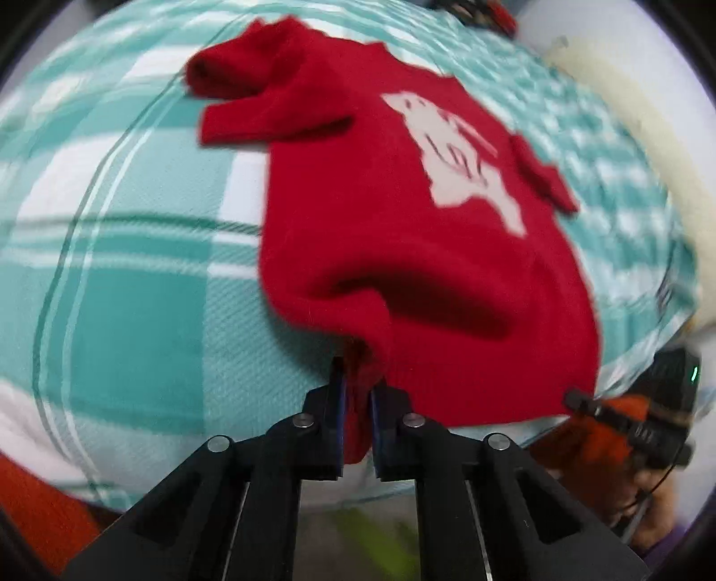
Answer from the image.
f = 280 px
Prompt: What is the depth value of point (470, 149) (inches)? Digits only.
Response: 9.4

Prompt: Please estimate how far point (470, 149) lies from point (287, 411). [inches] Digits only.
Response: 11.1

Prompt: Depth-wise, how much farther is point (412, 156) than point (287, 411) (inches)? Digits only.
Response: 2.8

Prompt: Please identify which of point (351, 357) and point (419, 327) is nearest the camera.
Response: point (351, 357)

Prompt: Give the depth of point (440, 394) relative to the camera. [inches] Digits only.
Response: 5.1

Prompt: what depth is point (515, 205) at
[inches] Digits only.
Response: 9.0

